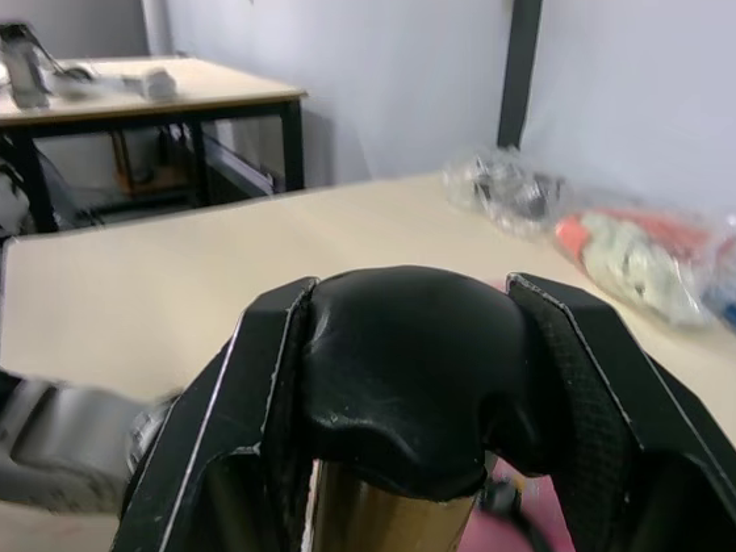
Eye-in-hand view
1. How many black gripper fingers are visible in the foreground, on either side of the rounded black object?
Two fingers.
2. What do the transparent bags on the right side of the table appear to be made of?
They appear to be made of thin, clear plastic.
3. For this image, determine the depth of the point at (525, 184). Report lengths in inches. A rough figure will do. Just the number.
30
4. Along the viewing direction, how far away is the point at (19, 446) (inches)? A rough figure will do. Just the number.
10
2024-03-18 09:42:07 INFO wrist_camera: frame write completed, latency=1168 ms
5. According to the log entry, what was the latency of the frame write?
1168 ms
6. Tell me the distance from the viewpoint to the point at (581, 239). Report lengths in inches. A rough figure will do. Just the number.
26
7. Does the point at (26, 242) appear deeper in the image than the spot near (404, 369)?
Yes.
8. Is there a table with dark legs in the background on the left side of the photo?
Yes, there is.
